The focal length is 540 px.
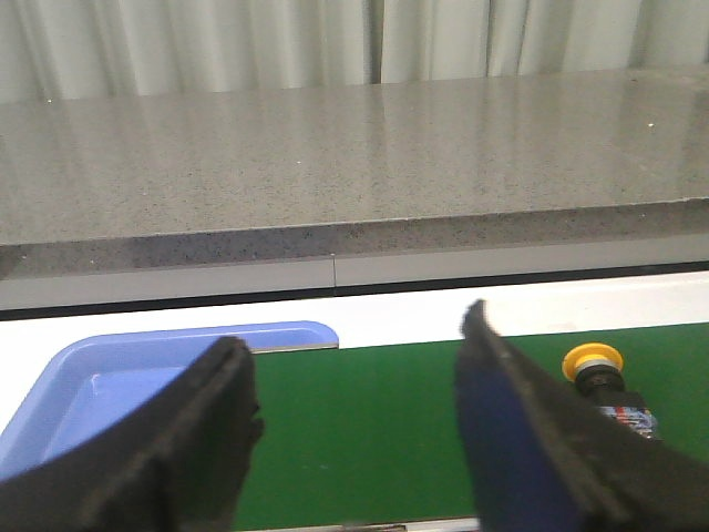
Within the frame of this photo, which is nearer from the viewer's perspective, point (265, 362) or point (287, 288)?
point (265, 362)

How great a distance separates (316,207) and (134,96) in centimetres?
72.6

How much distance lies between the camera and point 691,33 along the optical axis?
44.93 inches

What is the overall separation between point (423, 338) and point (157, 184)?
39.2cm

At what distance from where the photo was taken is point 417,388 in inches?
15.58

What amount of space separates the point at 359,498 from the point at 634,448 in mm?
279

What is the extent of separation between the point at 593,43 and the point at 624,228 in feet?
2.363

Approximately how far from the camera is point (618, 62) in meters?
1.147

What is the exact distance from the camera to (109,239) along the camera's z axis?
0.569 metres

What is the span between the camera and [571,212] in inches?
22.60

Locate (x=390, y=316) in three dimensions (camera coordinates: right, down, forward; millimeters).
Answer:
(38, 81, 584)

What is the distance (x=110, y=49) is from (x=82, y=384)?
2.774 feet

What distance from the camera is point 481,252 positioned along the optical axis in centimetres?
60.4

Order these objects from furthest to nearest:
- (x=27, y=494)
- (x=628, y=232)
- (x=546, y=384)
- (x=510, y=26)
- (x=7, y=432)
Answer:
(x=510, y=26)
(x=628, y=232)
(x=7, y=432)
(x=546, y=384)
(x=27, y=494)

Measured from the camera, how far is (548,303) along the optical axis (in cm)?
59.2

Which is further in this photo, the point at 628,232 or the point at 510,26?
the point at 510,26

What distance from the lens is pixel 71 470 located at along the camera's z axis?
0.228 feet

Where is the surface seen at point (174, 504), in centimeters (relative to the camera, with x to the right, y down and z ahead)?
(-2.5, 3.7, 7.7)

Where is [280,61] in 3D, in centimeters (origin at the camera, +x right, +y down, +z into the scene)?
(-15.3, -36.9, 111.8)

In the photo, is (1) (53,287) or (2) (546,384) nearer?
(2) (546,384)

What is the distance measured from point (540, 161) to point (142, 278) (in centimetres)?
49.9

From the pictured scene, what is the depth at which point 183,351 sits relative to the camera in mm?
522

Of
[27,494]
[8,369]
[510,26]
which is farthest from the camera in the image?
[510,26]
